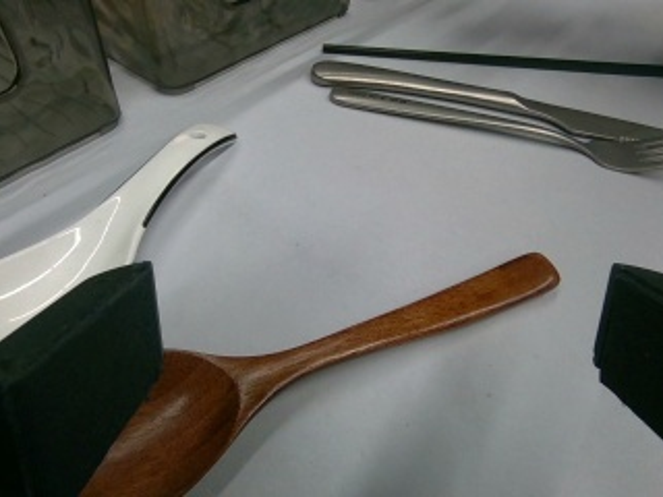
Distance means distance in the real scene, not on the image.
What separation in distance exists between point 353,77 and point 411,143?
5.2 cm

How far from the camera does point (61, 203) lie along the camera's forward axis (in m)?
0.17

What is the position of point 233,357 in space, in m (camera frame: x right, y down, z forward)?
(-0.027, 0.030, 0.125)

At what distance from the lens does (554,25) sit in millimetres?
324

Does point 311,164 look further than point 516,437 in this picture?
Yes

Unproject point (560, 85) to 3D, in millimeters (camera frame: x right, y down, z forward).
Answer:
(138, -98, 268)

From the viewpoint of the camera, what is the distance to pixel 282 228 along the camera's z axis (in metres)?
0.17

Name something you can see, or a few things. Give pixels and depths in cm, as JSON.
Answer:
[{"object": "white spoon", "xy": [54, 274], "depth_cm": 13.4}, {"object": "wooden spoon", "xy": [344, 342], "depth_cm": 13.4}]

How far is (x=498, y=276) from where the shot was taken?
16.0 cm

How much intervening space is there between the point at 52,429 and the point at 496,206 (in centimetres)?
17.7

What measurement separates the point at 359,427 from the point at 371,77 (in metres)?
0.18

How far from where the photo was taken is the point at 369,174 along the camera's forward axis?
0.20 metres

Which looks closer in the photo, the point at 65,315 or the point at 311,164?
the point at 65,315

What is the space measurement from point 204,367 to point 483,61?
246mm

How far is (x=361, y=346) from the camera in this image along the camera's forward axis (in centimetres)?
13.4

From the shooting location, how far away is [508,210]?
7.56 inches

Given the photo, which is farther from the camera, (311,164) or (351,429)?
(311,164)

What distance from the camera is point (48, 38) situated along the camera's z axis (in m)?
0.15
